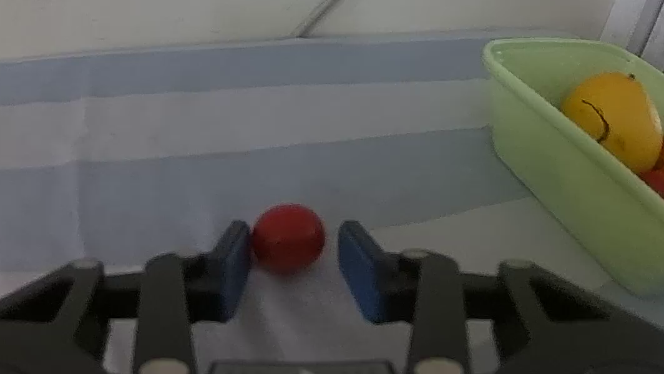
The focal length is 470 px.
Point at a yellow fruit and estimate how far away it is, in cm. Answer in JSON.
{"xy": [615, 121], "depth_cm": 19.3}
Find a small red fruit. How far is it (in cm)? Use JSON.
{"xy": [289, 236], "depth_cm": 14.8}
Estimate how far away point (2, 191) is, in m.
0.167
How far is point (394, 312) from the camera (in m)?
0.096
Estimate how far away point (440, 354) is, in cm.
6.4
